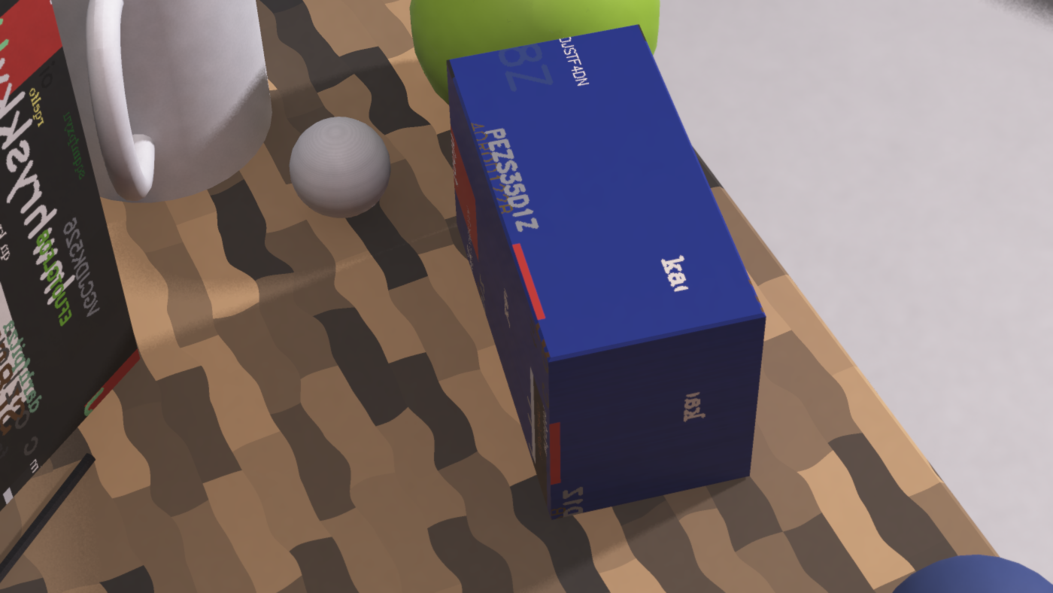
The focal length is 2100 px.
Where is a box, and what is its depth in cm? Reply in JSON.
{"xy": [604, 271], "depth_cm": 57.3}
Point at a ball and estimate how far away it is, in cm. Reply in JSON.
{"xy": [340, 167], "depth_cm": 66.5}
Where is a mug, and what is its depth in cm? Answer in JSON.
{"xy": [168, 92], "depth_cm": 66.2}
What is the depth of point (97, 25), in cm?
61.3
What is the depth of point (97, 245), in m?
0.605
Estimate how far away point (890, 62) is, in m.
2.008
